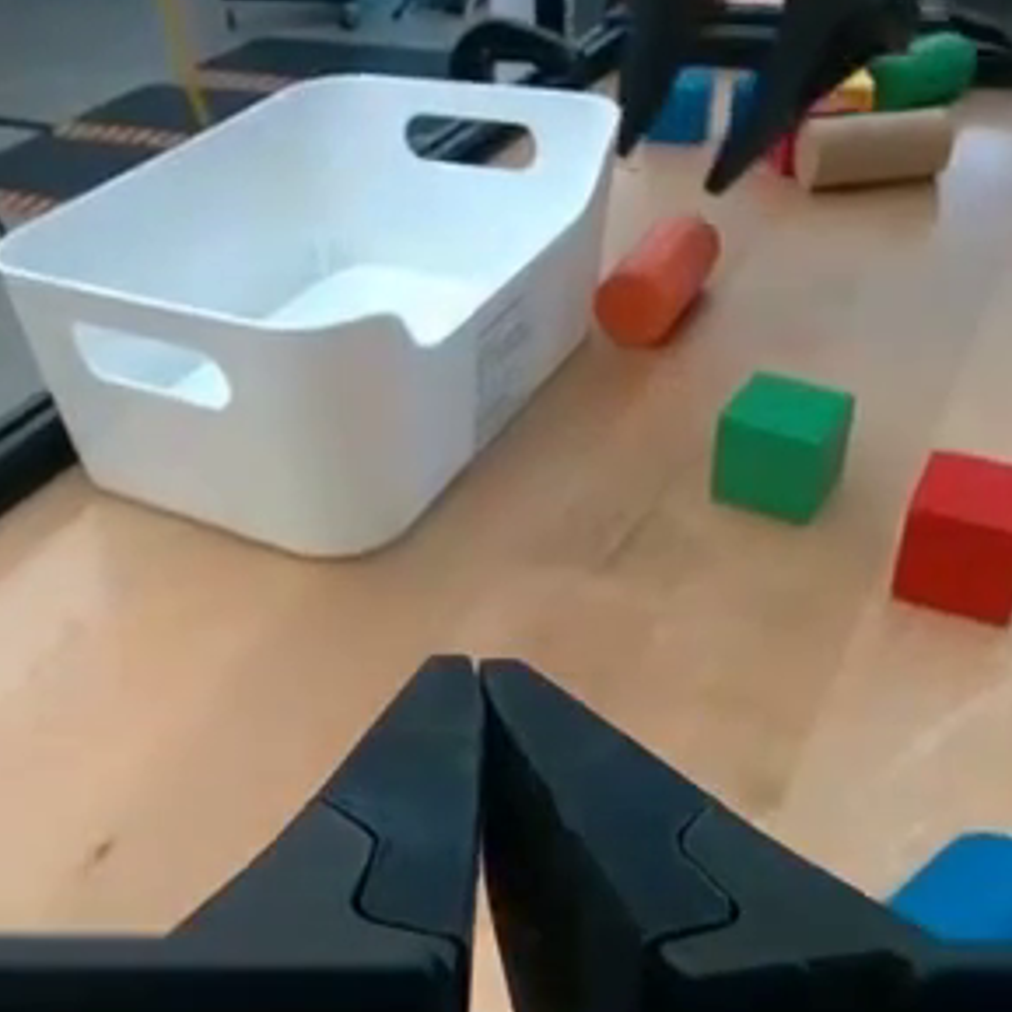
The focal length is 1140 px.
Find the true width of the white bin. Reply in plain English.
20.0 cm
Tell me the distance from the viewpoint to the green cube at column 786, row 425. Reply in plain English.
It's roughly 32.1 cm from the lens.
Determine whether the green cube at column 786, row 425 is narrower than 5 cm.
yep
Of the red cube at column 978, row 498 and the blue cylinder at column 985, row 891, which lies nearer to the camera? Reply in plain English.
The blue cylinder is closer to the camera.
